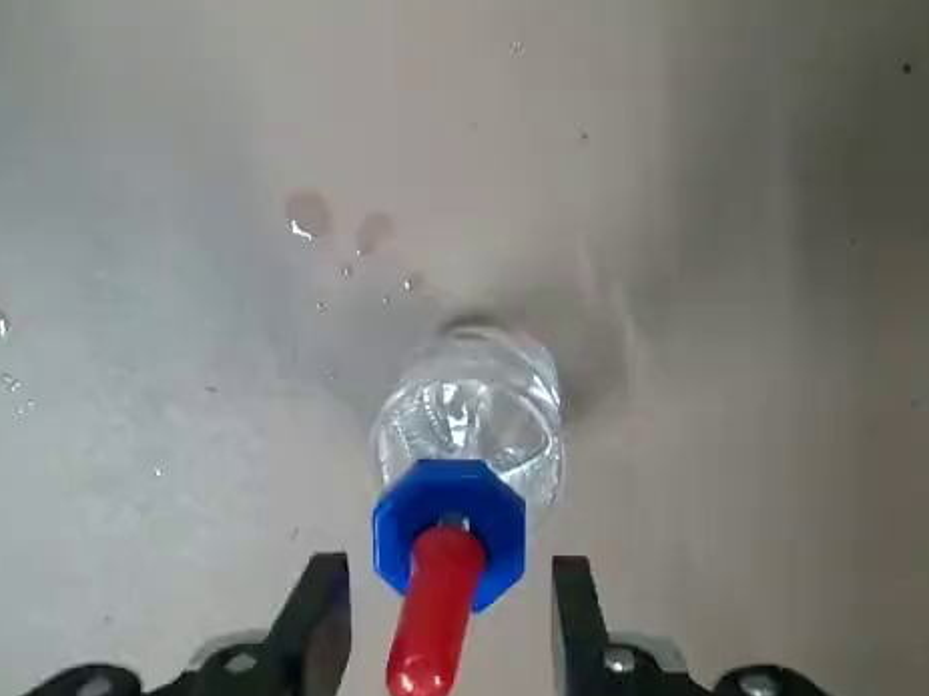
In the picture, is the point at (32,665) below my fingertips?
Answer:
Yes
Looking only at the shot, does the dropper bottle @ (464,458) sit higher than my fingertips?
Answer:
Yes
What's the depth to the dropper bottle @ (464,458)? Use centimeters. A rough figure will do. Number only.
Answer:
19
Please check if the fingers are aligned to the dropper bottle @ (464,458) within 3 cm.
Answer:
Yes
